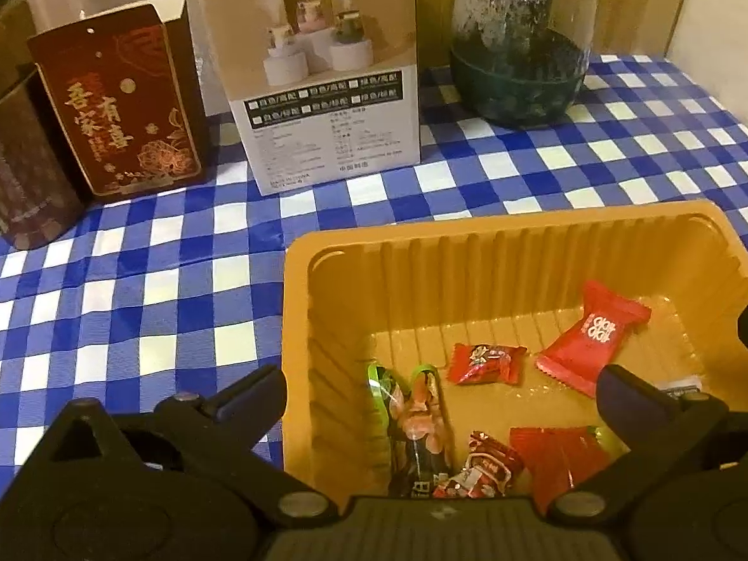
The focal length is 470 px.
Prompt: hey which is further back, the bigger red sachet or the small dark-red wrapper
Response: The bigger red sachet

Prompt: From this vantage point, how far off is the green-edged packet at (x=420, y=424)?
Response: About 225 mm

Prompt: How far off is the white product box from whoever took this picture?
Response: About 288 mm

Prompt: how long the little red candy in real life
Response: About 44 mm

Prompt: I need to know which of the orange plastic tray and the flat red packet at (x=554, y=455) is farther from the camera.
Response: The orange plastic tray

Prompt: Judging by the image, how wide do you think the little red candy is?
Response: About 23 mm

